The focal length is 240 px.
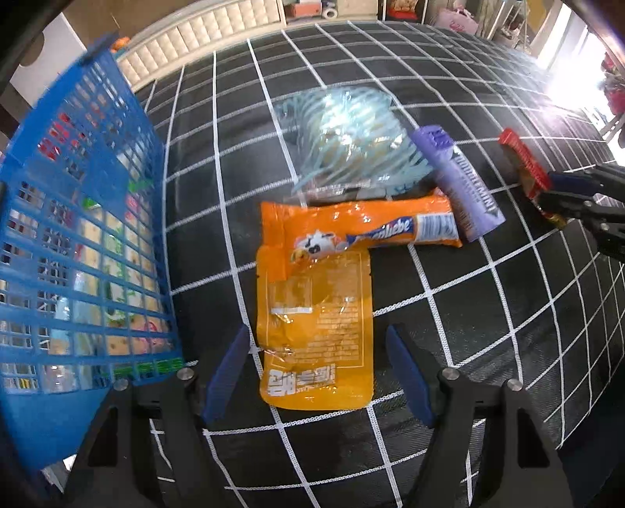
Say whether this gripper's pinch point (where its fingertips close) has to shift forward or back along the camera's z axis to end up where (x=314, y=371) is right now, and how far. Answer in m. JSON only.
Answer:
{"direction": "back", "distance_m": 0.032}

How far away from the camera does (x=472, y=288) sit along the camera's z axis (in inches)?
4.16

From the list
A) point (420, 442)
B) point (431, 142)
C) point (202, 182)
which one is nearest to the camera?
point (420, 442)

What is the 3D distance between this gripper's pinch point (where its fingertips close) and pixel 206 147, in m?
0.140

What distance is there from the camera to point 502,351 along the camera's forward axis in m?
0.095

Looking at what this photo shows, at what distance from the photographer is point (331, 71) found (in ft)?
0.521

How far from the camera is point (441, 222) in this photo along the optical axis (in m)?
0.095

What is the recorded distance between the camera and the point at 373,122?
95 millimetres

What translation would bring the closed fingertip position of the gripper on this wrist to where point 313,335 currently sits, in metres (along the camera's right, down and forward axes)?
(-0.001, -0.003, -0.028)

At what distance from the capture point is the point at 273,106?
14.9 cm

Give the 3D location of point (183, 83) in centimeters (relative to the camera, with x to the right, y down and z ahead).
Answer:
(-15.0, -20.3, 18.1)

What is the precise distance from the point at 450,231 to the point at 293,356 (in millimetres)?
91

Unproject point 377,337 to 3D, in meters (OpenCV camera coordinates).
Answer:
(0.028, 0.034, 0.104)

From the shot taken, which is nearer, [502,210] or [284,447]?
[284,447]

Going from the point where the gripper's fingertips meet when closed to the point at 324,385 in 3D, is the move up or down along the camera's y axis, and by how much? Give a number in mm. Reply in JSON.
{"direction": "down", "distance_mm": 20}

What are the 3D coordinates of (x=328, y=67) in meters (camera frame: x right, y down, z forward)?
(0.010, -0.175, 0.162)

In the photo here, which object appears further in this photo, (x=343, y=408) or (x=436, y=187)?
(x=436, y=187)

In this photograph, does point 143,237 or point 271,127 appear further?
point 271,127

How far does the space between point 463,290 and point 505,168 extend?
10.4cm

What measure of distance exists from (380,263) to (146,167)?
0.545 ft

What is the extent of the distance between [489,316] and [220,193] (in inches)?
6.58

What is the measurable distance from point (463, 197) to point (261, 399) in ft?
0.472

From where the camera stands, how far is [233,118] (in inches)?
5.90

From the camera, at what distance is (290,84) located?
0.514 ft

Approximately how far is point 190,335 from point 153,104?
0.832 ft

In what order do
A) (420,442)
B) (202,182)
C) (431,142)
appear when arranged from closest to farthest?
(420,442), (431,142), (202,182)

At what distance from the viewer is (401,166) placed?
105mm
